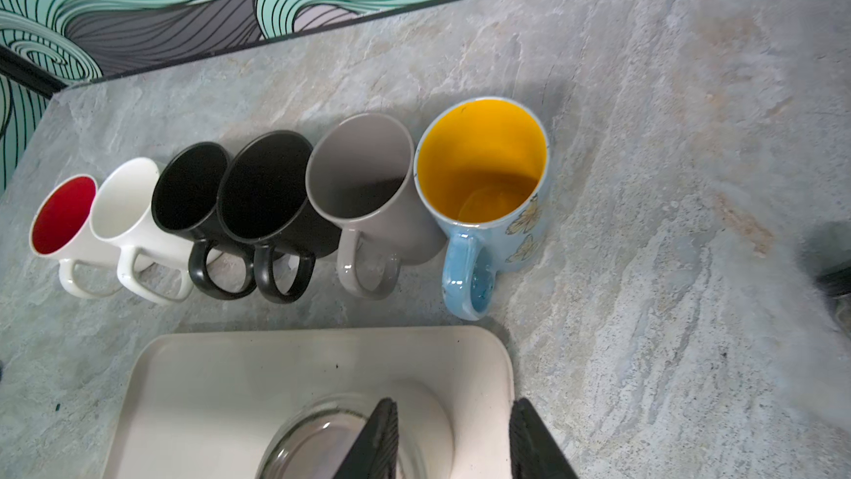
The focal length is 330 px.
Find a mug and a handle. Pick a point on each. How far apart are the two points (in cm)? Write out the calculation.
Mug: pixel (410, 239), depth ~ 25.8 cm
Handle: pixel (130, 251), depth ~ 30.0 cm
Offset across the image ~ 26.1 cm
Depth offset = 30.0 - 25.8 = 4.2 cm
Straight-line distance = sqrt(offset across the image**2 + depth offset**2) = sqrt(26.1**2 + 4.2**2) = 26.4 cm
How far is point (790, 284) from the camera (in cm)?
23.9
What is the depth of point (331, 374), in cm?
29.3
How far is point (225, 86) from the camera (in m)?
0.471
